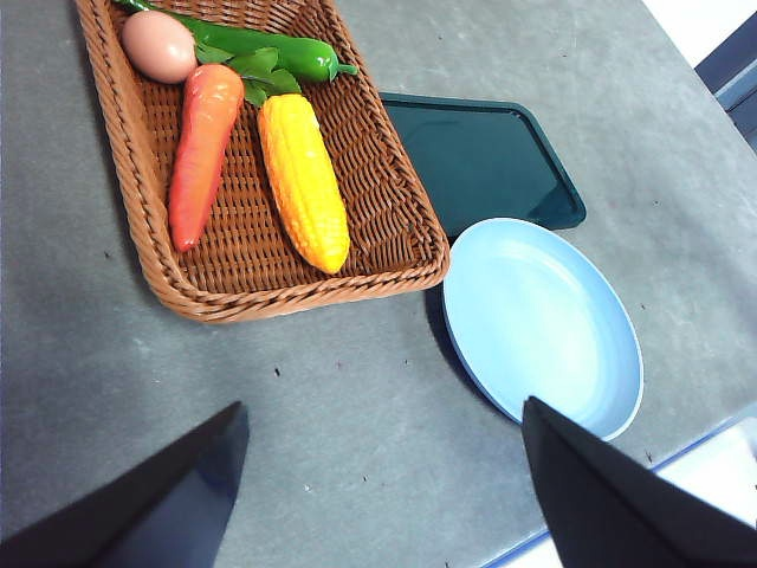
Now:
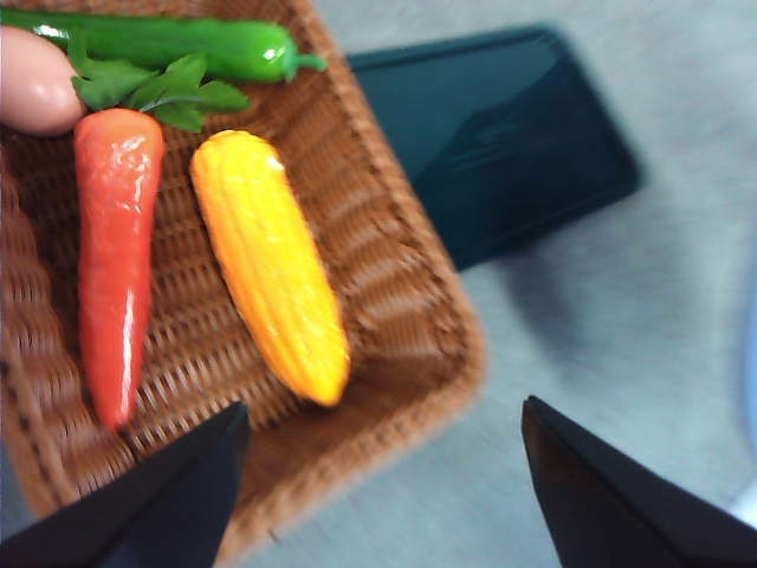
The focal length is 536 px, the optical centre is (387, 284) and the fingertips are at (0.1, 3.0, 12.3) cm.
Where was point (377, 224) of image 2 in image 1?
[381, 173]
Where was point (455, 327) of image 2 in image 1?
[431, 240]
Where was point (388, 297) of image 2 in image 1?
[384, 225]
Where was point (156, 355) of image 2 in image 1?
[213, 226]
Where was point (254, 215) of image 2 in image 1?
[299, 138]
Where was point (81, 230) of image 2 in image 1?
[181, 132]
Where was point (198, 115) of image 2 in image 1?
[264, 95]
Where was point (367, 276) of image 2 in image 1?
[370, 211]
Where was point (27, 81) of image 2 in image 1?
[167, 40]
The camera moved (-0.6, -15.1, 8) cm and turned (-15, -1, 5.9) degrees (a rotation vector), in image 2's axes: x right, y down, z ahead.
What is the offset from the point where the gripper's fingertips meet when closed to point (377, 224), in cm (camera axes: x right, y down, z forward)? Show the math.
In image 1: (381, 173)
Lens distortion: small
Without the rotation = (381, 173) rotated by (15, 1, -5.9) degrees = (370, 16)
Shift in y = 16 - 224 = -208 px
Pixels from centre = 16 - 284 = -268 px
Depth = (focal length · move down - pixels from centre · move ahead) / shift = (536 · (-15.1) - (-268) · 8) / (-208) = (-8093.6 - (-2144)) / (-208) = -5949.6 / (-208) = 28.6 cm
Right of the camera = (x - centre x) · depth / focal length = (377 - 387) · 28.6 / 536 = -0.5 cm
Down from the camera = (y - centre y) · depth / focal length = (224 - 284) · 28.6 / 536 = -3.2 cm
From the fingertips = (right, down, depth) - fingertips = (-0.5, -3.2, 28.6) - (0.1, 3.0, 12.3) = (-0.6, -6.2, 16.3) cm
Would the fingertips close on that exact spot? no
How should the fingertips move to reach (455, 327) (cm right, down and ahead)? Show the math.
In image 1: (431, 240)
Lens distortion: small
Without the rotation = (431, 240) rotated by (15, 1, -5.9) degrees = (431, 87)
Shift in y = 87 - 327 = -240 px
Pixels from centre = 87 - 284 = -197 px
Depth = (focal length · move down - pixels from centre · move ahead) / shift = (536 · (-15.1) - (-197) · 8) / (-240) = (-8093.6 - (-1576)) / (-240) = -6517.6 / (-240) = 27.2 cm
Right of the camera = (x - centre x) · depth / focal length = (455 - 387) · 27.2 / 536 = 3.5 cm
Down from the camera = (y - centre y) · depth / focal length = (327 - 284) · 27.2 / 536 = 2.2 cm
From the fingertips = (right, down, depth) - fingertips = (3.5, 2.2, 27.2) - (0.1, 3.0, 12.3) = (3.4, -0.8, 14.9) cm
Would the fingertips close on that exact spot? no
